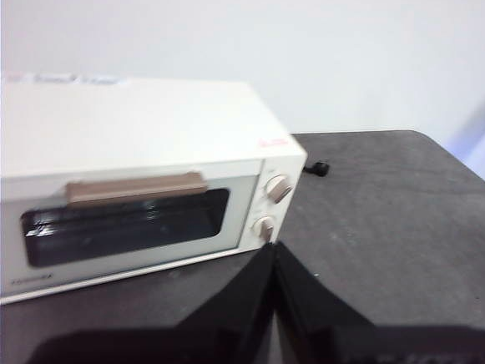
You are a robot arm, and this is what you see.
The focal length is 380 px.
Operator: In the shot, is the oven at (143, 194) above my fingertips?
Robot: yes
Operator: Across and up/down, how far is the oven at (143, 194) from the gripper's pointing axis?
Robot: left: 133 mm, then down: 79 mm
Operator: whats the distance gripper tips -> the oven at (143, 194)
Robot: around 292 mm
